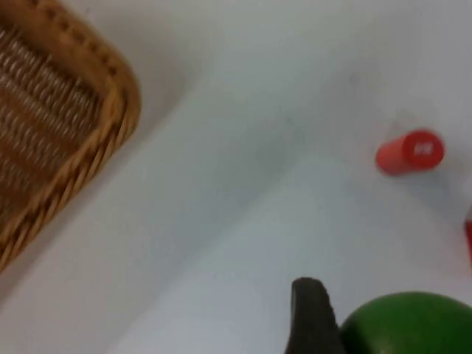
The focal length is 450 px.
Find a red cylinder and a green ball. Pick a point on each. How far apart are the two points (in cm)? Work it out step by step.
Red cylinder: pixel (417, 151), depth: about 31.4 cm
Green ball: pixel (405, 322), depth: about 10.7 cm
Gap across the image: about 10.4 cm
Depth gap = 31.4 - 10.7 = 20.7 cm
Straight-line distance = sqrt(gap across the image^2 + depth gap^2) = sqrt(10.4^2 + 20.7^2) = 23.2 cm
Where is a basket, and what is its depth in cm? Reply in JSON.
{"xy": [71, 101], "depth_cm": 37.6}
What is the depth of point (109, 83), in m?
0.321
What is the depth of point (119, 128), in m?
0.326
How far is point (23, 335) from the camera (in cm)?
36.4
